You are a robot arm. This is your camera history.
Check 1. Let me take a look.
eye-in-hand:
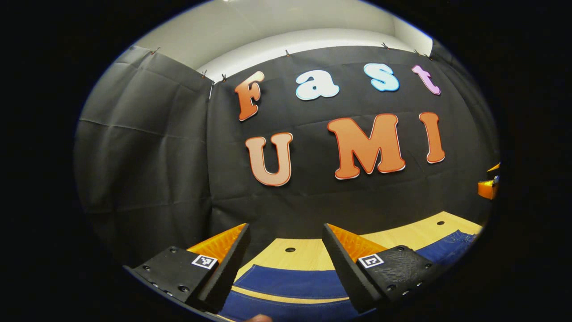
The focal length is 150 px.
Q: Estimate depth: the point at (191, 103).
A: The point at (191, 103) lies at roughly 92.4 cm from the camera.
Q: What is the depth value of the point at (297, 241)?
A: The camera is separated from the point at (297, 241) by 89.7 cm.
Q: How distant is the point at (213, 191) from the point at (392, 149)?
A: The direct distance between the point at (392, 149) and the point at (213, 191) works out to 128.5 cm.
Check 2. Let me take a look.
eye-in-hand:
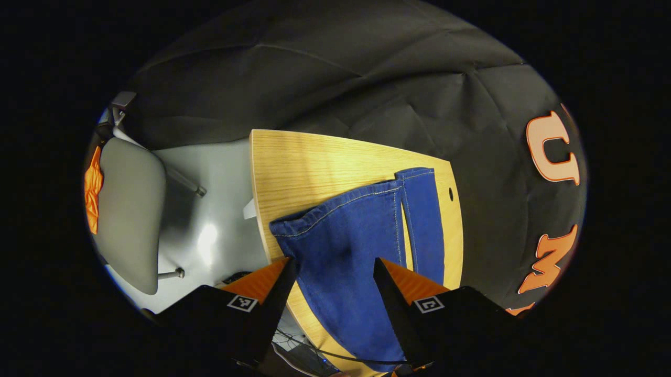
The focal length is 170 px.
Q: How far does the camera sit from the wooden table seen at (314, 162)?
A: The depth of the wooden table seen at (314, 162) is 20.9 cm.
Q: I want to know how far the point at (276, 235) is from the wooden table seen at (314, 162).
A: The segment joining the point at (276, 235) and the wooden table seen at (314, 162) has a length of 11.2 cm.
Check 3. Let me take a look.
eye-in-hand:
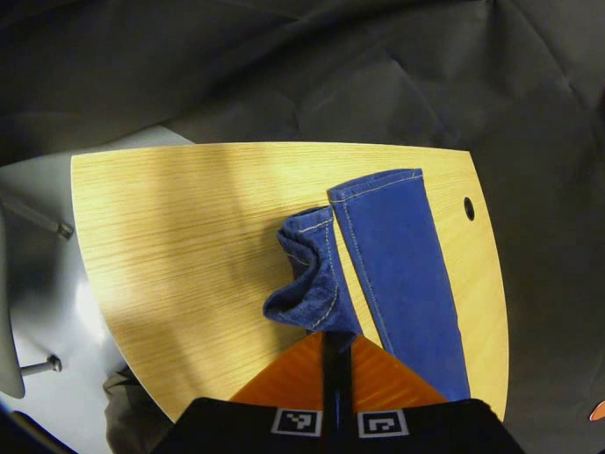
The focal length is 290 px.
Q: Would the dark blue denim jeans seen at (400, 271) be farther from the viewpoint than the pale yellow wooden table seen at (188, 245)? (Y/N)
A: Y
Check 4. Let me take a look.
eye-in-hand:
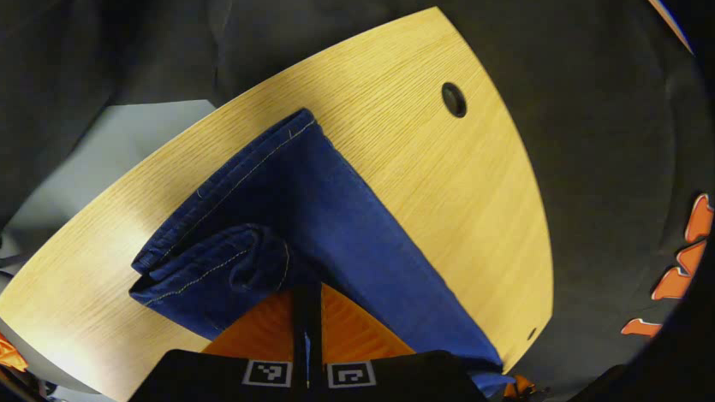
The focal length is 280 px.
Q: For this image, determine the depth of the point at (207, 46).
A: The camera is separated from the point at (207, 46) by 65.4 cm.
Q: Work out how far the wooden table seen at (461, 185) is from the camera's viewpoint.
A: From the lens, the wooden table seen at (461, 185) is about 40.7 cm away.
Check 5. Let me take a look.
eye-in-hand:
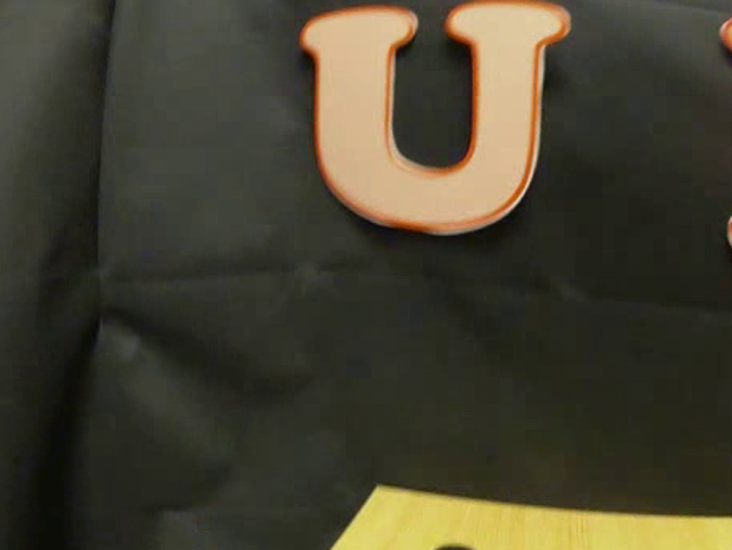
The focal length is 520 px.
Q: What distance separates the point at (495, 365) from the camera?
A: The point at (495, 365) has a depth from the camera of 66.0 cm.
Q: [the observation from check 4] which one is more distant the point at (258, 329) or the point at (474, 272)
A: Between the point at (258, 329) and the point at (474, 272), the object deeper in the scene is the point at (474, 272).
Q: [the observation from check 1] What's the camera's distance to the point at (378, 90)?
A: The point at (378, 90) sits 66.4 cm from the camera.
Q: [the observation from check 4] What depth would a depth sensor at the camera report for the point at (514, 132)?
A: Looking through the camera, the point at (514, 132) is about 54.5 cm away.
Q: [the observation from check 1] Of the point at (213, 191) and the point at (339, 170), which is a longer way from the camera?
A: Between the point at (213, 191) and the point at (339, 170), the one lying at greater depth is the point at (213, 191).
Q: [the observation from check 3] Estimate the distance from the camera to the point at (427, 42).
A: The z-distance from the camera to the point at (427, 42) is 56.5 cm.
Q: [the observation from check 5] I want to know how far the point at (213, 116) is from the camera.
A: The depth at the point at (213, 116) is 69.5 cm.
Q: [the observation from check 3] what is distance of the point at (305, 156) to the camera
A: The point at (305, 156) sits 31.3 cm from the camera.
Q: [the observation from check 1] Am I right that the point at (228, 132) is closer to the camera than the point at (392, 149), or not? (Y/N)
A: N
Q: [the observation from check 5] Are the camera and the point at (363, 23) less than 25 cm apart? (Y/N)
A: N
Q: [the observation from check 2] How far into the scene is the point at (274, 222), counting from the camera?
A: Looking through the camera, the point at (274, 222) is about 15.7 cm away.
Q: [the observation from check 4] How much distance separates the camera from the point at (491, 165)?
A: The camera's distance to the point at (491, 165) comes out to 46.5 cm.
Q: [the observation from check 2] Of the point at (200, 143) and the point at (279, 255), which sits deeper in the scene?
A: For the point at (200, 143) versus the point at (279, 255), the deeper object is the point at (200, 143).
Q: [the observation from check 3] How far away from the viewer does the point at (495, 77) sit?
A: The point at (495, 77) sits 52.5 cm from the camera.
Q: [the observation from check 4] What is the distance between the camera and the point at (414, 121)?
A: The depth of the point at (414, 121) is 34.9 cm.
